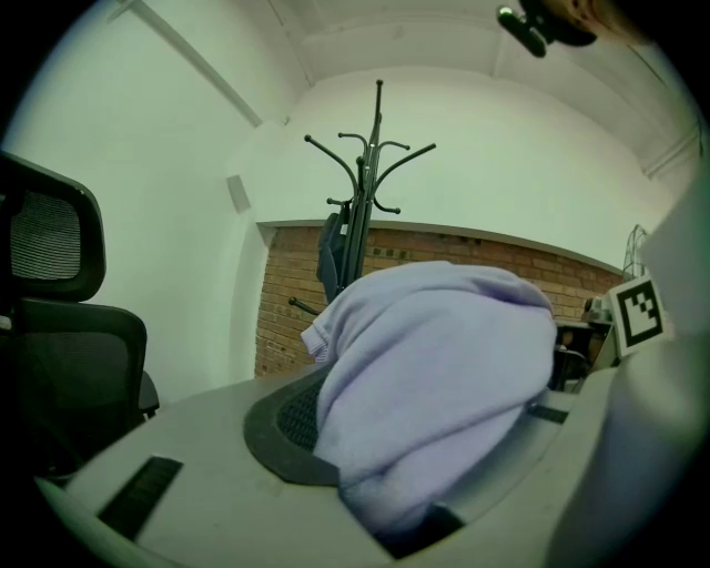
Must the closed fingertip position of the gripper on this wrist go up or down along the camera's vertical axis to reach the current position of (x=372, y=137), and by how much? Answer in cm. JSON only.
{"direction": "up", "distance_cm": 50.8}

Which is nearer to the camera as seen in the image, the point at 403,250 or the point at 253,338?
the point at 403,250

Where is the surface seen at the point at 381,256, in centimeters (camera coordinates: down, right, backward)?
(-13.0, 11.7, -83.4)

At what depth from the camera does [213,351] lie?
79.4 centimetres

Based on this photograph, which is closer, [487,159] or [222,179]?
[487,159]

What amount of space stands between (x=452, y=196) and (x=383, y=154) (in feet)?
1.377

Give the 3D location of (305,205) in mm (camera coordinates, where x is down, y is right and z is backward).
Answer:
(-408, -277, -821)

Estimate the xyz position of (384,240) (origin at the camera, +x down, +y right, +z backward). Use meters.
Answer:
(-0.218, 0.136, -0.838)

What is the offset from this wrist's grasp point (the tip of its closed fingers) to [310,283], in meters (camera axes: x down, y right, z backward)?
(-0.048, -0.277, -0.812)

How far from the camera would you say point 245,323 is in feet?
2.999

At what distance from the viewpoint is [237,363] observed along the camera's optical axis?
0.851m

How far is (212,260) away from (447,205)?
4.115ft

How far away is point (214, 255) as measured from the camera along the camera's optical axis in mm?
794

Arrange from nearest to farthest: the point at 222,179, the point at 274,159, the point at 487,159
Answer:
the point at 487,159, the point at 222,179, the point at 274,159

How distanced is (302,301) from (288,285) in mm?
135

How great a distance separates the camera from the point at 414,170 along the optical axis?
69.6cm

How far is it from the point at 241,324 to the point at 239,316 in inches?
2.08

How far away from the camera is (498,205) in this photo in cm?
58.0

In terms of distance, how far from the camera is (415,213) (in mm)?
673

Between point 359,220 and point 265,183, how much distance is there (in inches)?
36.99

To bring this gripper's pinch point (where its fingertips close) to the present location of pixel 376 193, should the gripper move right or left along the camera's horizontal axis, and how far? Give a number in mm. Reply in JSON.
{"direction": "right", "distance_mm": 80}

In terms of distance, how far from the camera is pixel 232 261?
33.58 inches

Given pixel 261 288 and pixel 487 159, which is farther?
pixel 261 288

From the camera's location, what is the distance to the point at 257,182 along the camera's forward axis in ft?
2.869

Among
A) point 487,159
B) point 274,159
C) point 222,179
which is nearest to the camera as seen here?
point 487,159

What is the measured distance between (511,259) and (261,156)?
5.207 feet

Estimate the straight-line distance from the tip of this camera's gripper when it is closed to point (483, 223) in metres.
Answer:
0.777
